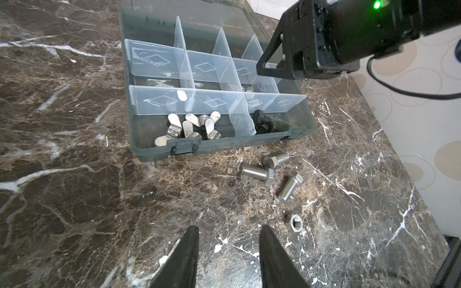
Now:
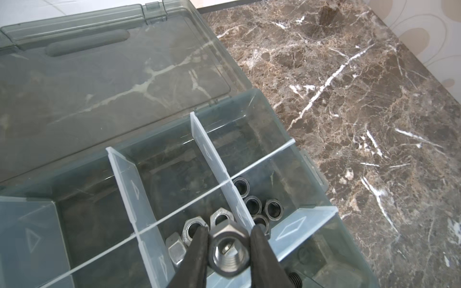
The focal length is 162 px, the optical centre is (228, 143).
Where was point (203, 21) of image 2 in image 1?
[252, 13]
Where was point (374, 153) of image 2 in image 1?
[326, 111]
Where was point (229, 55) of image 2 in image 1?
[265, 31]
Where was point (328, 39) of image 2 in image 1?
hidden
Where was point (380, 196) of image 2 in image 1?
[326, 128]
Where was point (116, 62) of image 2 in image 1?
[205, 10]
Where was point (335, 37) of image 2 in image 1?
hidden
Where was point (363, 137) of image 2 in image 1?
[322, 102]
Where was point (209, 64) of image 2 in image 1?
[251, 35]
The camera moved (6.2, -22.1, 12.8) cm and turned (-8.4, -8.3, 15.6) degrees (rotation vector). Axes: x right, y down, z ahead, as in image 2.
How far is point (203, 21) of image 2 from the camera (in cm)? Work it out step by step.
Same point in image 1: (252, 13)
Lens distortion: small, but non-square pixels can throw off triangulation
Depth ≈ 24.1 cm
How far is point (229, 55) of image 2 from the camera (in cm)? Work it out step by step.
Same point in image 1: (265, 31)
Lens distortion: small, but non-square pixels can throw off triangulation
Depth ≈ 20.8 cm
